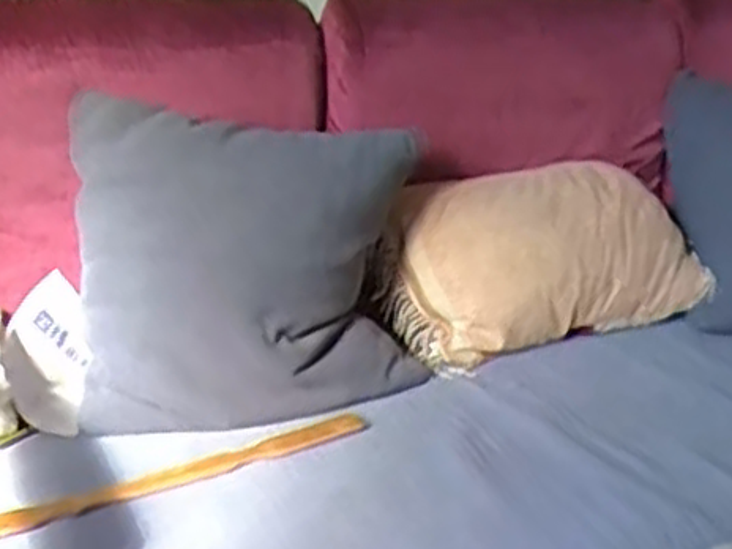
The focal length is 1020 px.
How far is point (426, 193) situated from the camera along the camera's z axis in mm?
1369

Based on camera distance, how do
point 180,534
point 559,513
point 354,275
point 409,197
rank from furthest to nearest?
1. point 409,197
2. point 354,275
3. point 559,513
4. point 180,534

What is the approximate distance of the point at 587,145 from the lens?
1541mm

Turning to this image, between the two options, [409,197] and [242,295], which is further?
[409,197]

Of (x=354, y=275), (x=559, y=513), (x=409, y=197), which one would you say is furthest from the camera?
(x=409, y=197)

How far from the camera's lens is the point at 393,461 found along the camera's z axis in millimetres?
1092

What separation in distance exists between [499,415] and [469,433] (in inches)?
3.07

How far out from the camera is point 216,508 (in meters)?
0.999

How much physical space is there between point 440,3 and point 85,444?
0.699m

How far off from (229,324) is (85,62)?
12.56 inches

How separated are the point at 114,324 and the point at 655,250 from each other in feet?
2.424

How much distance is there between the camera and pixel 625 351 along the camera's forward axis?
135.9 centimetres

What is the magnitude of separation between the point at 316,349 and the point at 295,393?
5.7cm

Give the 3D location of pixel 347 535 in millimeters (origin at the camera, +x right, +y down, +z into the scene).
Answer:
(-17, 246, 965)

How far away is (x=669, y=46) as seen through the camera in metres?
1.572

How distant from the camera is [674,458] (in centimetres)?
119.0

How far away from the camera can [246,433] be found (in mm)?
1150

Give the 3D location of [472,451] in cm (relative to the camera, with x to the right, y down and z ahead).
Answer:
(11.4, 19.0, 110.5)

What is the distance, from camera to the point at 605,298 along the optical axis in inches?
54.76

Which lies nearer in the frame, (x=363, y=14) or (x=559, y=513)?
(x=559, y=513)

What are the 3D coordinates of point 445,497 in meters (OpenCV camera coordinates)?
(0.079, 0.221, 1.017)

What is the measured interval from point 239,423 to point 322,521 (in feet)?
0.719

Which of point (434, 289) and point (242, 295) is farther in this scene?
point (434, 289)
